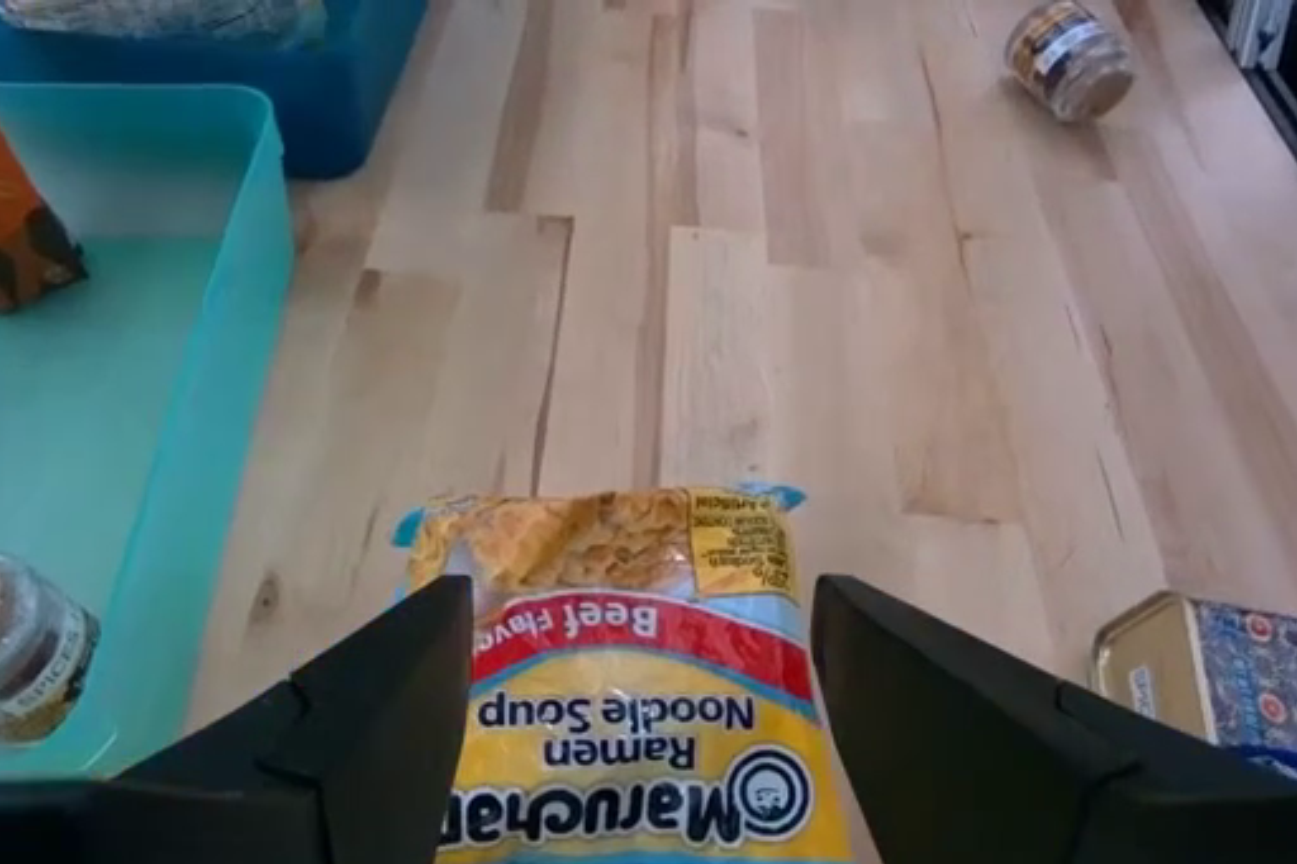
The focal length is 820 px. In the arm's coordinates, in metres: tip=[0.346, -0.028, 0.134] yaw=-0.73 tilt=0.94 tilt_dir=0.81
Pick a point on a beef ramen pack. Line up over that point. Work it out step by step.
Beef ramen pack: at (629, 736)
Spot straight below the gripper: (605, 787)
Error right in the picture ≈ 0.006 m
Error up in the picture ≈ 0.010 m
Picture right, in the arm's axes = (cos(yaw), sin(yaw)) = (cos(-0.73), sin(-0.73)) = (0.745, -0.667)
Picture up, in the arm's axes = (-sin(yaw), cos(yaw)) = (0.667, 0.745)
Move = error right × picture right + error up × picture up = 0.006 × (0.745, -0.667) + 0.010 × (0.667, 0.745) = (0.011, 0.003) m
New position = tip + move = (0.346, -0.028) + (0.011, 0.003) = (0.357, -0.025) m
Length of the move = √(0.011² + 0.003²) = 0.011 m
Lined up before moving (within 0.02 m)? 0.011 < 0.02, so yes
